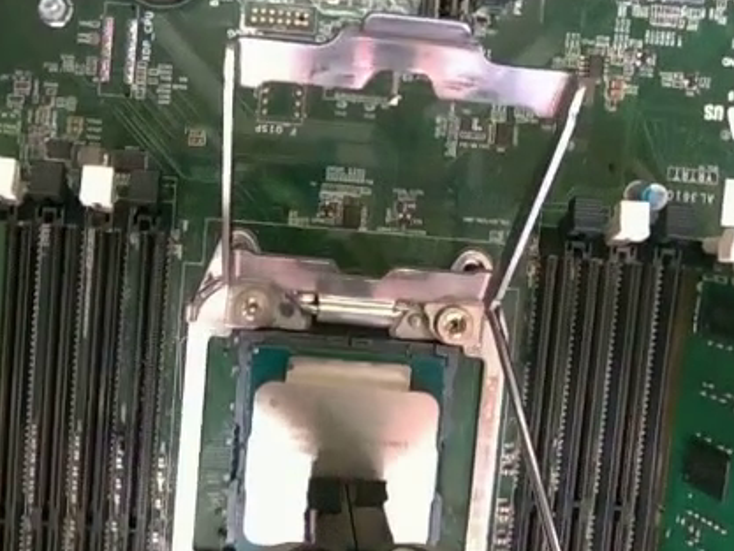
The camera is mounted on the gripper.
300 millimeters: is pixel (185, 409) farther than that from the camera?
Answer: No.
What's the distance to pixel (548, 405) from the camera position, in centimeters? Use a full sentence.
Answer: Looking through the camera, pixel (548, 405) is about 17.2 centimeters away.
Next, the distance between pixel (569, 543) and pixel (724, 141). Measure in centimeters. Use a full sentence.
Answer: The segment joining pixel (569, 543) and pixel (724, 141) has a length of 10.4 centimeters.
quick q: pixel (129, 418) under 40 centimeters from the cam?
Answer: Yes.
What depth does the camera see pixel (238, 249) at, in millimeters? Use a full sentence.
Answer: Looking through the camera, pixel (238, 249) is about 160 millimeters away.
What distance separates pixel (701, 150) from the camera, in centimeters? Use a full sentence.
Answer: The estimated depth of pixel (701, 150) from the camera is 17.3 centimeters.
